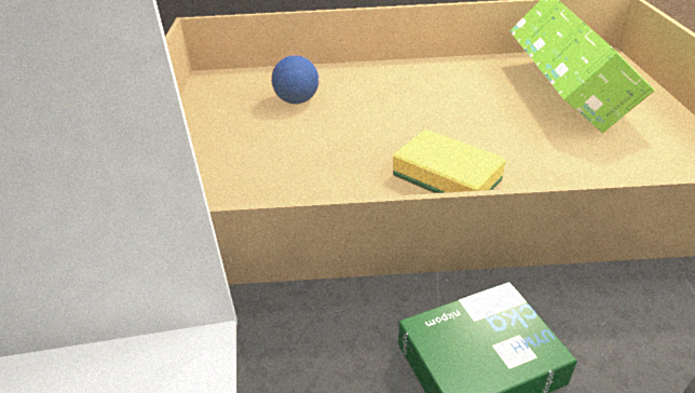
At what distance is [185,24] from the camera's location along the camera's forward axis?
680 mm

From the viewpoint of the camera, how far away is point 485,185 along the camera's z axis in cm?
46.7

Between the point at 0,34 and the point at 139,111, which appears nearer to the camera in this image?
the point at 0,34

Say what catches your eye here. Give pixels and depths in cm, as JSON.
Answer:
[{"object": "box", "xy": [580, 64], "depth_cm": 53.6}, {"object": "sponge", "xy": [447, 165], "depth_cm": 48.0}, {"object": "ball", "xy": [295, 79], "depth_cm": 59.5}]

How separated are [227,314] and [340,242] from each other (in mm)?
96

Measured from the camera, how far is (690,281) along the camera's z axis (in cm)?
40.0

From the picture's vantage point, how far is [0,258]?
1.025 feet

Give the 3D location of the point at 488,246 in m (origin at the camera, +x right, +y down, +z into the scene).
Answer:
(0.108, 0.038, 0.403)

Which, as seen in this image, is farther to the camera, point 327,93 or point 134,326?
point 327,93

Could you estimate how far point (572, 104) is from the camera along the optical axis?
534 mm

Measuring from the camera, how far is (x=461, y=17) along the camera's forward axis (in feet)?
2.27

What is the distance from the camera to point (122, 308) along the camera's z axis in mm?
354

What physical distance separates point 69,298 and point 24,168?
10.2 centimetres

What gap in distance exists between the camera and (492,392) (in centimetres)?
30.6

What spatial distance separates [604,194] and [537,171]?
5.39 inches

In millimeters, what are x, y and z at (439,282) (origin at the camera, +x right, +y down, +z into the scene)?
(72, 66, 409)

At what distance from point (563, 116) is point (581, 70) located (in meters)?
0.07
